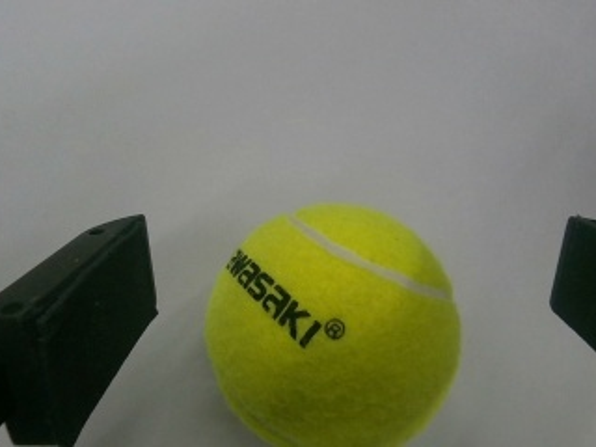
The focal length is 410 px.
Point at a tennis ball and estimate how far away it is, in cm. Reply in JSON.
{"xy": [332, 321], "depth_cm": 8.0}
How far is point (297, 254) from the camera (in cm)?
8.8
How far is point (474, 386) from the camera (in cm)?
15.2
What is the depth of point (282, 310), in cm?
8.3
